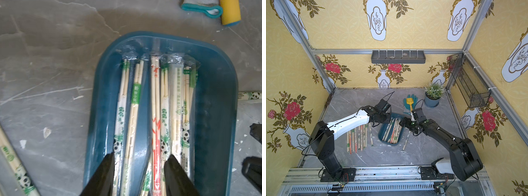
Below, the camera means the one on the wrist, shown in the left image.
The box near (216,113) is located 140 mm from the end effector's fingertips.
